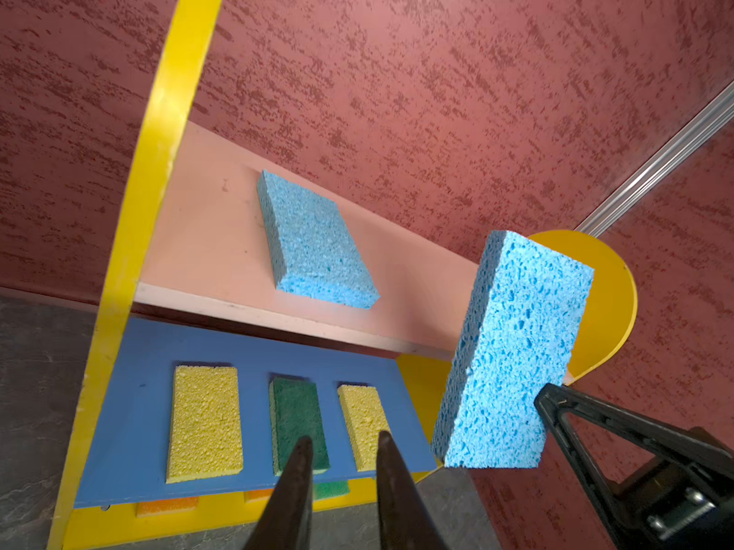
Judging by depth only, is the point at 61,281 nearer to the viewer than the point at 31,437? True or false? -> false
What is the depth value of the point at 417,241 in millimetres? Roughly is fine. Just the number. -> 425
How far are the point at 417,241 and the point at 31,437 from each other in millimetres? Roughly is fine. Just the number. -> 544
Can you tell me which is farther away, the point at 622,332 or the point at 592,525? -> point at 592,525
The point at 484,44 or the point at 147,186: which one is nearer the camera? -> point at 147,186
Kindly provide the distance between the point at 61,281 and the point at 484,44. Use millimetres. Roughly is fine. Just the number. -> 741
